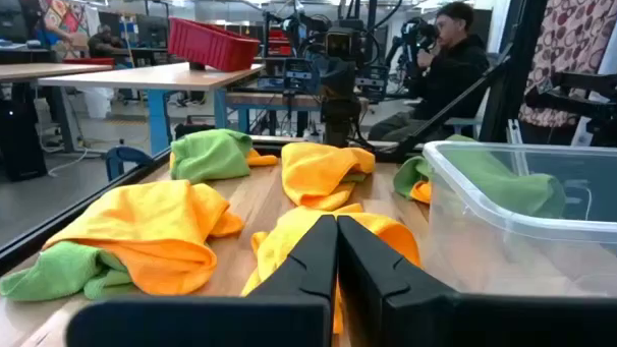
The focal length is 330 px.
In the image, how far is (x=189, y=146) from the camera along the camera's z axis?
64.5 centimetres

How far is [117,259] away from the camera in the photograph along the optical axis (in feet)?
1.095

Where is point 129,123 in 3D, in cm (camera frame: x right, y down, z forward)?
(-243.7, -68.0, 447.4)

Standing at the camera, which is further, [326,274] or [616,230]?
[616,230]

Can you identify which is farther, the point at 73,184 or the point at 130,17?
the point at 130,17

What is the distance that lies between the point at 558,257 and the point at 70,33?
485.0 centimetres

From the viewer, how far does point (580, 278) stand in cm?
21.5

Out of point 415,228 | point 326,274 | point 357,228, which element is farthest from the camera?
point 415,228

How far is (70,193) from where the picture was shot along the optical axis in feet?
8.584

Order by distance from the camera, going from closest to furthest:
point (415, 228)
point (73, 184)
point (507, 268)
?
point (507, 268)
point (415, 228)
point (73, 184)

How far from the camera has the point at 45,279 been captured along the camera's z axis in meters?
0.322

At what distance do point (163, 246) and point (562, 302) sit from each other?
36.2 cm

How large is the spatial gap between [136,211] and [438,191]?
359 millimetres

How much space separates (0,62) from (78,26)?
89.6 centimetres

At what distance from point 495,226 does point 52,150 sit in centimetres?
450.8

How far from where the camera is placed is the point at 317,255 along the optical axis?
0.074m

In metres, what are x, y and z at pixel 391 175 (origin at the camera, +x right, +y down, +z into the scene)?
(0.171, 0.004, 0.680)

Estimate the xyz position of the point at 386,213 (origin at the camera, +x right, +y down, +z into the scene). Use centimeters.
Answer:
(12.3, 6.3, 52.1)

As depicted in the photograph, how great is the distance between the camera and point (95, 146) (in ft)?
12.071

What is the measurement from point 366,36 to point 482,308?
645 millimetres

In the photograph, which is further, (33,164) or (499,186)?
(33,164)

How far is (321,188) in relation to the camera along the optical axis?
57.2 centimetres

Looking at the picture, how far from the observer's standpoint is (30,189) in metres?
2.675
